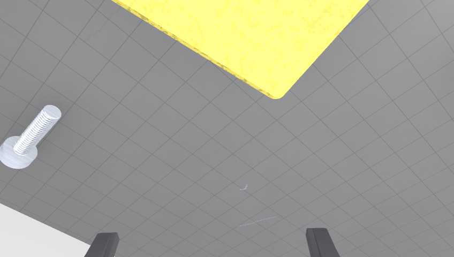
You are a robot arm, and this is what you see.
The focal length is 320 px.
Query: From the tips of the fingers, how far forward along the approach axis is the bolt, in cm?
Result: 3.7 centimetres
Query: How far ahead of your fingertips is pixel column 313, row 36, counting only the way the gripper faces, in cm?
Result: 1.8 centimetres
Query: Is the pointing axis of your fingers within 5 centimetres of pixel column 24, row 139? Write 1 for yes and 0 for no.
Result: 0
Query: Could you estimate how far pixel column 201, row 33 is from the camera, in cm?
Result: 10.1 centimetres
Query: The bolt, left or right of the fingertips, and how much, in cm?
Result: left by 8.8 centimetres
